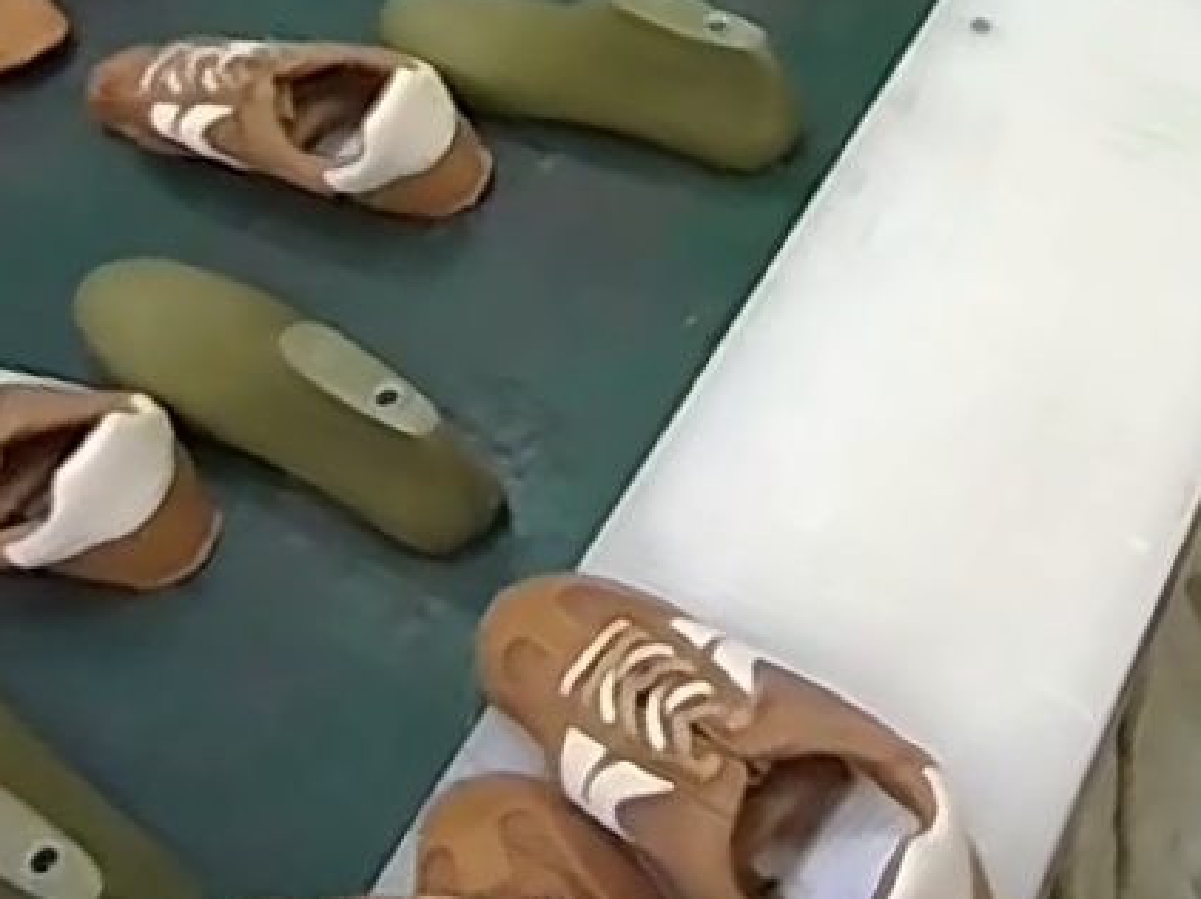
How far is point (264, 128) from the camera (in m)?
0.95
